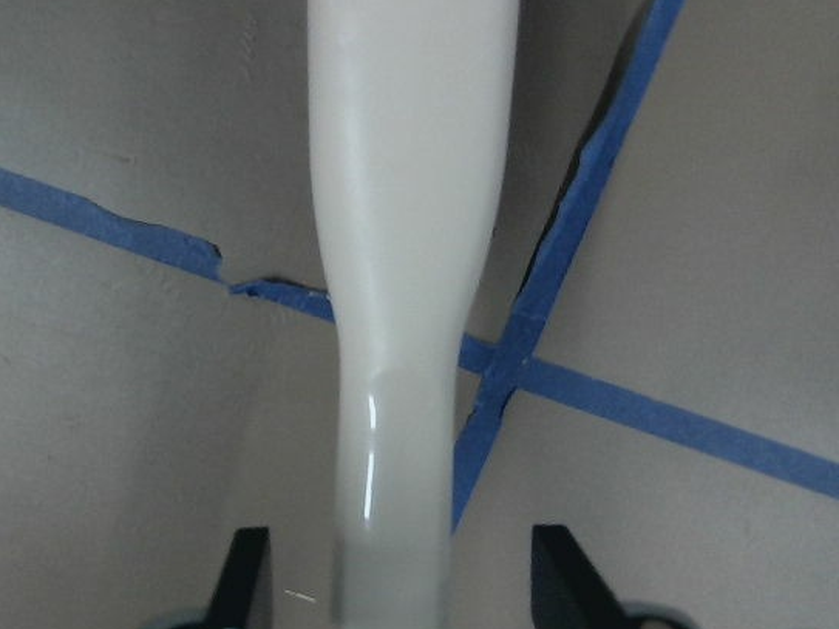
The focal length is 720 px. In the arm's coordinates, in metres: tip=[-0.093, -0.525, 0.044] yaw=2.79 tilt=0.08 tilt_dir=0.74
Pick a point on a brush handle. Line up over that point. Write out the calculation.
Brush handle: at (411, 11)
Where the gripper would land: (401, 565)
Offset right in the image ~ 0.004 m
Offset up in the image ~ 0.115 m
Image right, in the arm's axes = (cos(yaw), sin(yaw)) = (cos(2.79), sin(2.79)) = (-0.939, 0.344)
Image up, in the arm's axes = (-sin(yaw), cos(yaw)) = (-0.344, -0.939)
Move = offset right * image right + offset up * image up = 0.004 * (-0.939, 0.344) + 0.115 * (-0.344, -0.939) = (-0.043, -0.107) m
Goal = tip + move = (-0.093, -0.525) + (-0.043, -0.107) = (-0.136, -0.632) m
Length of the move = sqrt((-0.043)**2 + (-0.107)**2) = 0.115 m
Already lined up (within 0.02 m)? 0.115 >= 0.02, so no
